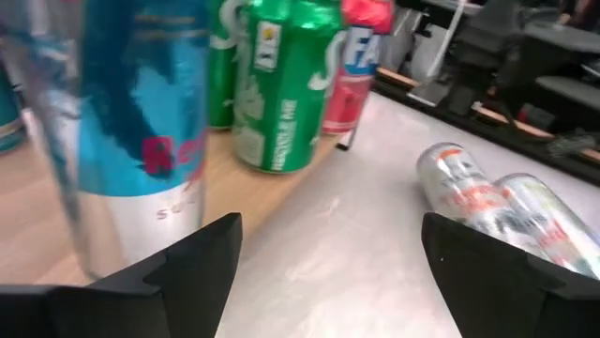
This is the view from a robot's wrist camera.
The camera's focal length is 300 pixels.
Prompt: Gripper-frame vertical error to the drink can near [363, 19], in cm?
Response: It's 8.6 cm up in the gripper's frame.

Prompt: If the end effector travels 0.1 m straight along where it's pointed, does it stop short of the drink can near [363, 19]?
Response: yes

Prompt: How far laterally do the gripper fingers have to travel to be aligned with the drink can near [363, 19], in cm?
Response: Approximately 3.5 cm right.

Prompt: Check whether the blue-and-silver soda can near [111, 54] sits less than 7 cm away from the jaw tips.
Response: no

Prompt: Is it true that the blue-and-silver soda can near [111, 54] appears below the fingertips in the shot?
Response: No.

